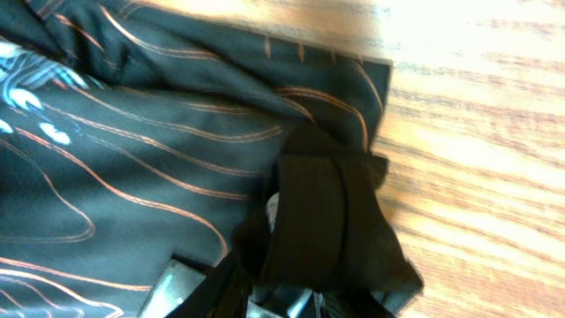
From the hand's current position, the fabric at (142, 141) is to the left.
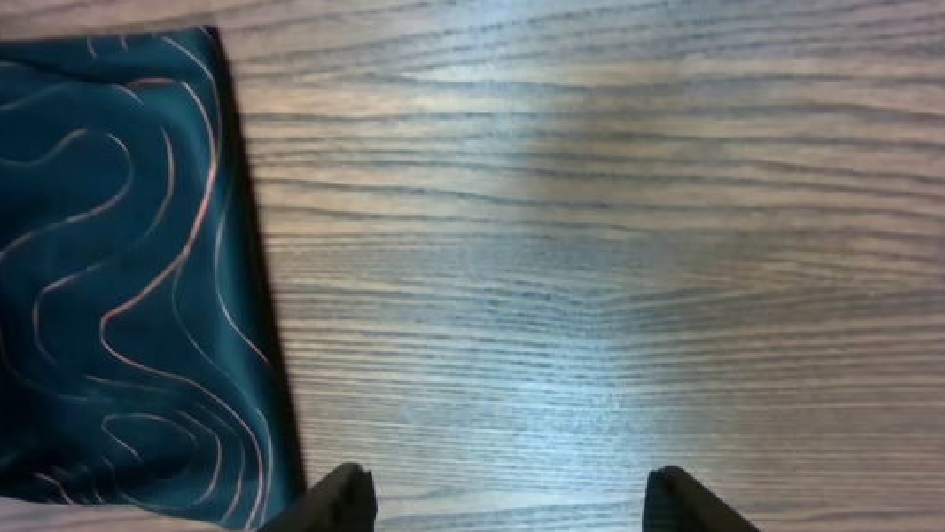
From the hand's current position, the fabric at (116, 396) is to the left.
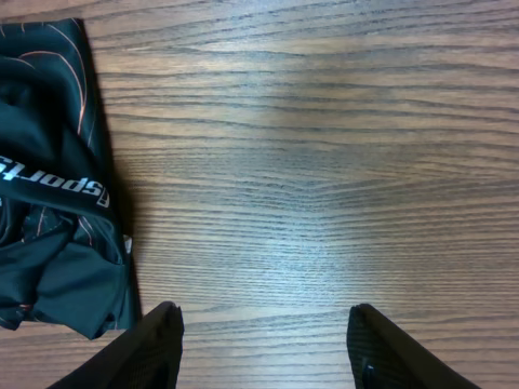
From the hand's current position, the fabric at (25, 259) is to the left.
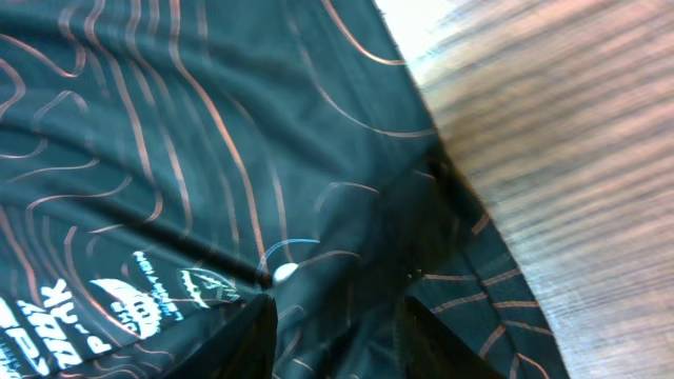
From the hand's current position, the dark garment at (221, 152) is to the left.
